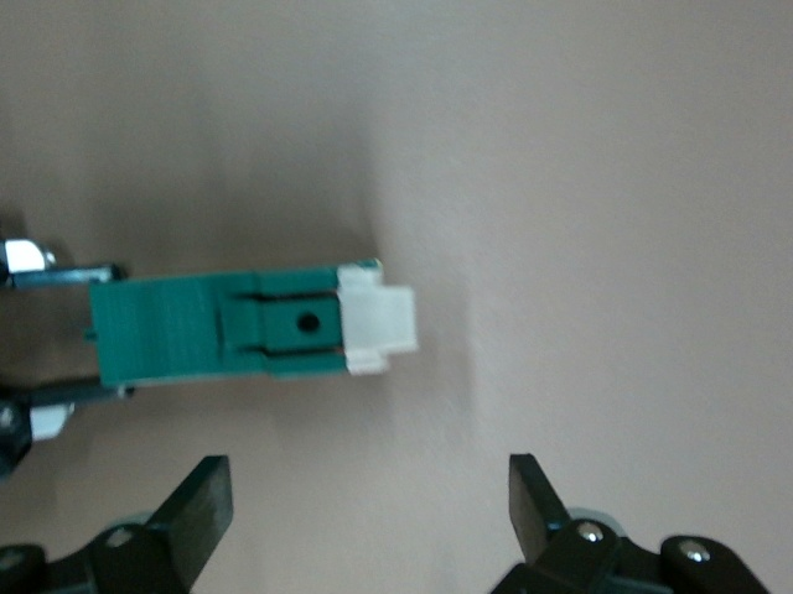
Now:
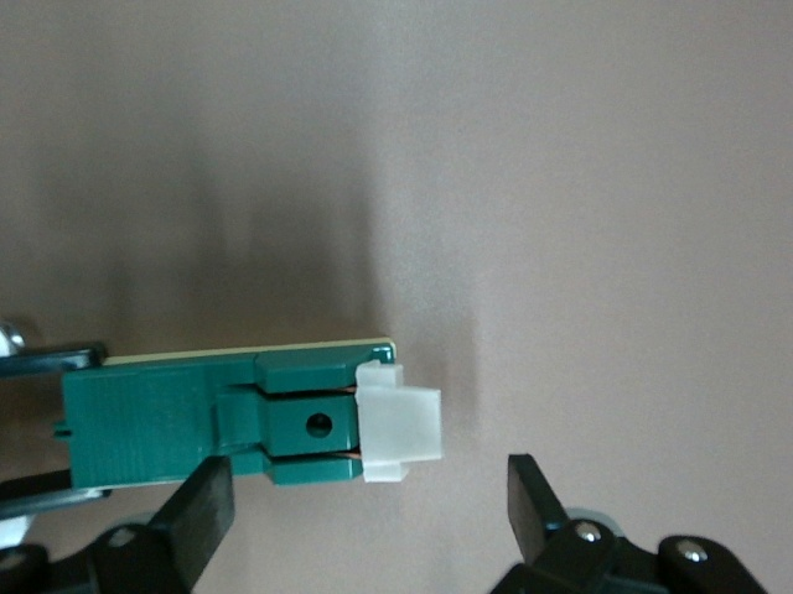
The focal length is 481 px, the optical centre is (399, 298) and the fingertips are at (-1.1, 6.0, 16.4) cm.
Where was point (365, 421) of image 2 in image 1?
[348, 317]
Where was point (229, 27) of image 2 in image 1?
out of view
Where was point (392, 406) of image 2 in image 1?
[371, 302]
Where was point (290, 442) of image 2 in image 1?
[283, 337]
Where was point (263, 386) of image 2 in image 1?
[259, 291]
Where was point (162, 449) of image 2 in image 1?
[175, 350]
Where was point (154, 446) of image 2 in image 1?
[168, 347]
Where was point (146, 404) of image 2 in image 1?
[161, 311]
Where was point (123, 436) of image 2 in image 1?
[142, 338]
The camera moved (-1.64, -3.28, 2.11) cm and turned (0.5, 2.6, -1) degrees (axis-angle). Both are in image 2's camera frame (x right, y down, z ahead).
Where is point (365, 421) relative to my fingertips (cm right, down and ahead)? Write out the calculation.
Same point in image 1: (348, 317)
Lens distortion: small
With the camera's turn undone = (348, 317) rotated by (-0.5, -2.6, 1) degrees = (325, 320)
Shift in y = 320 − 421 = -101 px
Pixels from centre = 320 − 298 = 22 px
Depth = (focal length × move down − pixels from centre × move ahead) / shift = (481 × (-3.28) − 22 × 2.11) / (-101) = (-1577.68 − 46.42) / (-101) = -1624.1 / (-101) = 16.1 cm
Right of the camera = (x − centre x) × depth / focal length = (365 − 399) × 16.1 / 481 = -1.1 cm
Down from the camera = (y − centre y) × depth / focal length = (421 − 298) × 16.1 / 481 = 4.1 cm
Offset = (right, down, depth) − fingertips = (-1.1, 4.1, 16.1) − (-1.1, 6.0, 16.4) = (0.0, -1.9, -0.3) cm
Would the fingertips close on that exact spot? no
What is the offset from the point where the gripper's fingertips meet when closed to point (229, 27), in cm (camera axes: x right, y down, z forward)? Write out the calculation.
Same point in image 1: out of view, so can't triangulate
Depth by eye ≈ 19.2 cm
Right of the camera ≈ -6.9 cm
Down from the camera ≈ -11.0 cm
Offset = (right, down, depth) − fingertips = (-6.9, -11.0, 19.2) − (-1.1, 6.0, 16.4) = (-5.8, -17.0, 2.8) cm
Would the fingertips close on that exact spot? no
